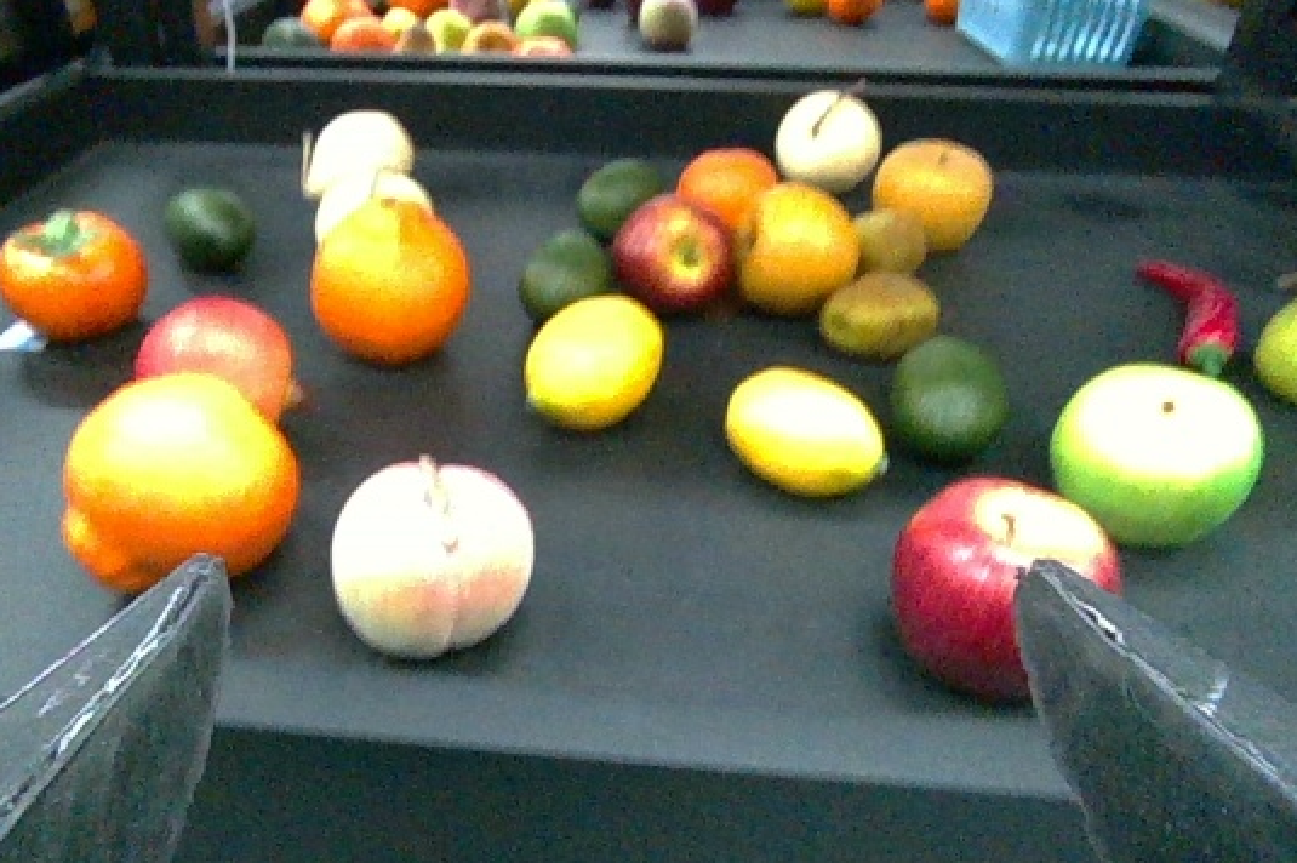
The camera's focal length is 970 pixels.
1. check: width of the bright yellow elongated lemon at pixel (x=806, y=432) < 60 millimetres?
no
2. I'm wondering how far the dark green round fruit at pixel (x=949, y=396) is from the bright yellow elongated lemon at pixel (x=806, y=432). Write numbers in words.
eighty-seven millimetres
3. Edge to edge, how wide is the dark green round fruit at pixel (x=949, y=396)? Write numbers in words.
fifty-seven millimetres
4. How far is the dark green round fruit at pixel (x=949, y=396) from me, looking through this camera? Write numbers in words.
five hundred four millimetres
